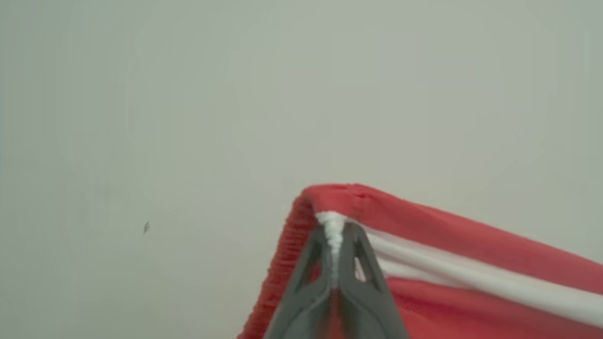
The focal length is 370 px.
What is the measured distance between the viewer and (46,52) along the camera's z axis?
307mm

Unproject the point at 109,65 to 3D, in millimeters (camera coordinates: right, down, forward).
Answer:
(-154, -82, 321)

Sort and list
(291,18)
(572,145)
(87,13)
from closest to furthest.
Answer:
(87,13), (291,18), (572,145)

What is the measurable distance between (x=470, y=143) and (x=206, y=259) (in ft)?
1.02

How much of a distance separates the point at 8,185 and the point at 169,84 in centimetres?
15.0

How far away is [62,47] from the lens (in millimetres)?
310

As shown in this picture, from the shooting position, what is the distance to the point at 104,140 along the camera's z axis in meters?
0.33

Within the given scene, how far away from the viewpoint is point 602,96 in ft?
1.41

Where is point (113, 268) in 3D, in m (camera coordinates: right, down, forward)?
(-0.169, 0.090, 0.334)

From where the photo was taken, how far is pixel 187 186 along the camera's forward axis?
0.35 meters

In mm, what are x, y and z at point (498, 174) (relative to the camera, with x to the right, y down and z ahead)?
(233, 5, 422)

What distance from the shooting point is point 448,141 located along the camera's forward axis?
40.2 centimetres

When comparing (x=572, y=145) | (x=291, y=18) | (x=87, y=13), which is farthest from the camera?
(x=572, y=145)

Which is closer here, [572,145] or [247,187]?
[247,187]

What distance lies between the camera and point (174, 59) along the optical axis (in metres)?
0.34

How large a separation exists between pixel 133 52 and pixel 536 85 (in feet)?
1.32

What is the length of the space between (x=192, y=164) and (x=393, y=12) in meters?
0.23

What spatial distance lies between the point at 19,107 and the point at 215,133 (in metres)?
0.15

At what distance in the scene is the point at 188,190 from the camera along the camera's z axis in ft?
1.15

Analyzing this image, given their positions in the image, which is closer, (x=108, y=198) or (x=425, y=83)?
(x=108, y=198)

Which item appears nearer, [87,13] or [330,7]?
[87,13]

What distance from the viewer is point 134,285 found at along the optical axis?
13.45 inches

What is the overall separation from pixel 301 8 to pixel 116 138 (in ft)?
0.65
